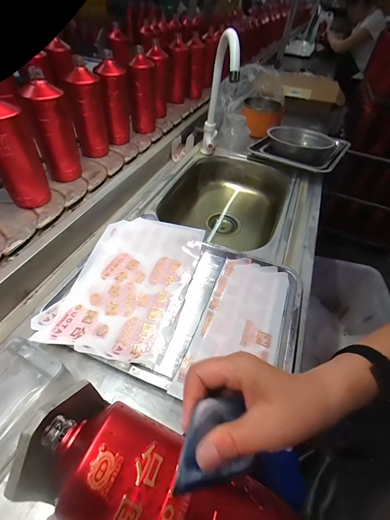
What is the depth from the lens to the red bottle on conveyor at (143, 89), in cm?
78.9
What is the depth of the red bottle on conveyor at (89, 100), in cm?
65.6
